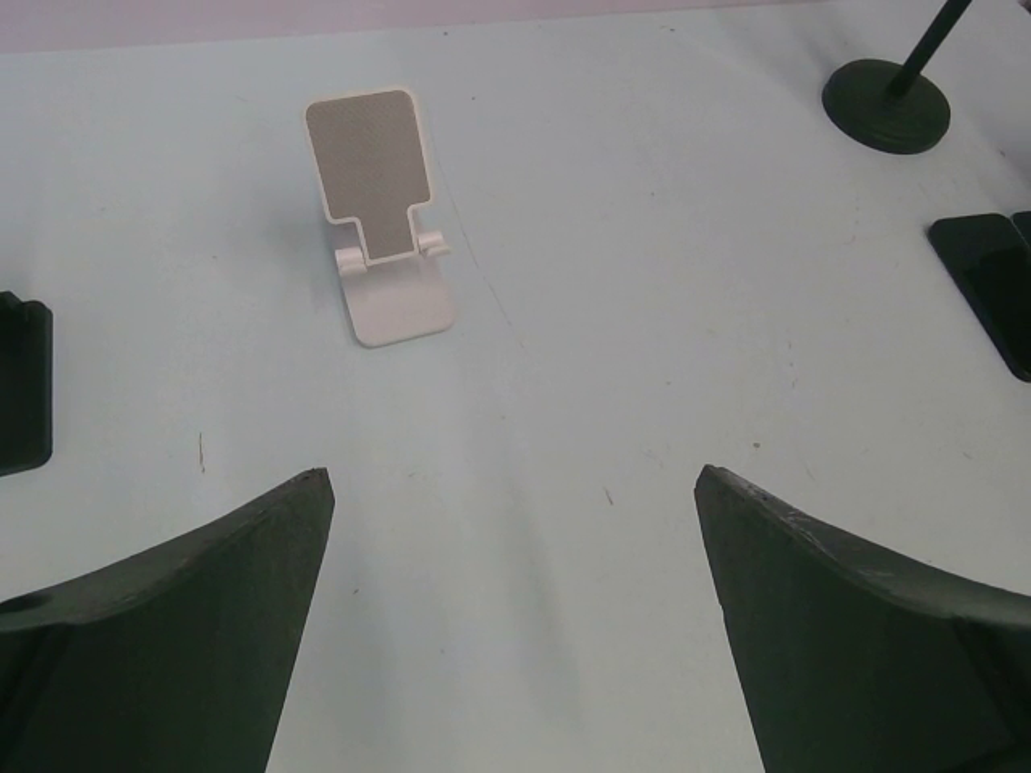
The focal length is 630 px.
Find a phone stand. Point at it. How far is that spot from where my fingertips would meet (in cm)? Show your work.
Where the fingertips would meet: at (513, 466), depth: about 14.9 cm
Phone stand: at (366, 136), depth: about 35.3 cm
Ahead = object depth - fingertip depth = 35.3 - 14.9 = 20.4 cm
Right of the fingertips: about -8.5 cm
Down from the fingertips: about -16.2 cm
Total distance = sqrt(ahead^2 + right^2 + down^2) = sqrt(20.4^2 + (-8.5)^2 + (-16.2)^2) = 27.4 cm
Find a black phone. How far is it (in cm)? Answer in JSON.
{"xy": [986, 256], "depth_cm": 49.1}
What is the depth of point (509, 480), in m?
0.38
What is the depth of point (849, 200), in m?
0.52
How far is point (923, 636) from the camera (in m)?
0.07
